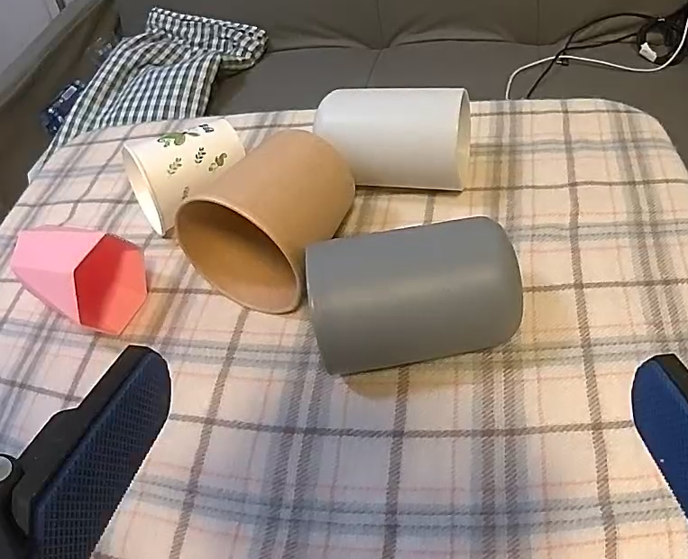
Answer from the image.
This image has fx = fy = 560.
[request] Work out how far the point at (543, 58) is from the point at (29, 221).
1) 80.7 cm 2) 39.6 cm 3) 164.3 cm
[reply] 1)
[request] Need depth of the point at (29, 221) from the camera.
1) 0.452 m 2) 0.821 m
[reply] 1)
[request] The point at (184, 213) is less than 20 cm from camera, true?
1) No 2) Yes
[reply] 1)
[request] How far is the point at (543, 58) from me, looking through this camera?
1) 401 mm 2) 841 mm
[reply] 2)
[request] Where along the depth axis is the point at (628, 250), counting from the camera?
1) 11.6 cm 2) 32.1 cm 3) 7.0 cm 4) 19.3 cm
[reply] 2)
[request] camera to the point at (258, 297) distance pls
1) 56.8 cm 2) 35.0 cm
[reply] 2)
